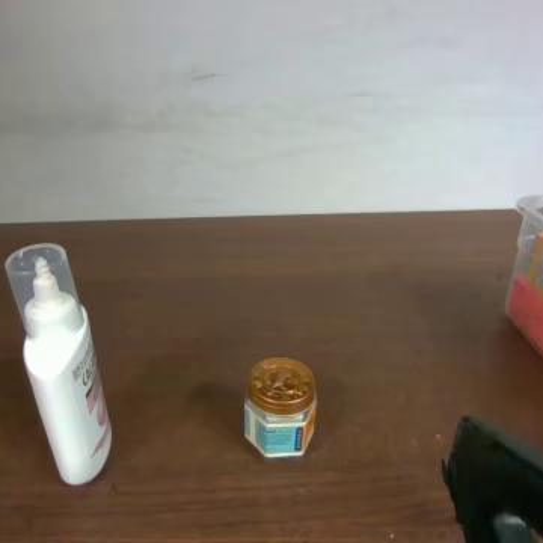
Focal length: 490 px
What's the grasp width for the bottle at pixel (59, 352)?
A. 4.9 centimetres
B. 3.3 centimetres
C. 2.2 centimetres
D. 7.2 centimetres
B. 3.3 centimetres
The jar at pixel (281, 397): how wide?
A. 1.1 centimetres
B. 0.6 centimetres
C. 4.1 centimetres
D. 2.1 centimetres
C. 4.1 centimetres
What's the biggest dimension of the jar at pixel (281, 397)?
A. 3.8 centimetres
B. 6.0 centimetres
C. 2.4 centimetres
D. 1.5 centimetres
B. 6.0 centimetres
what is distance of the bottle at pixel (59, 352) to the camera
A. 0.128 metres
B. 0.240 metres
B. 0.240 metres
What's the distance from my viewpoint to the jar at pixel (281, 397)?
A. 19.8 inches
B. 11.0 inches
B. 11.0 inches
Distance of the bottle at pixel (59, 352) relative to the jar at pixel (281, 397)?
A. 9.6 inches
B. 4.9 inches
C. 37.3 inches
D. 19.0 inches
B. 4.9 inches
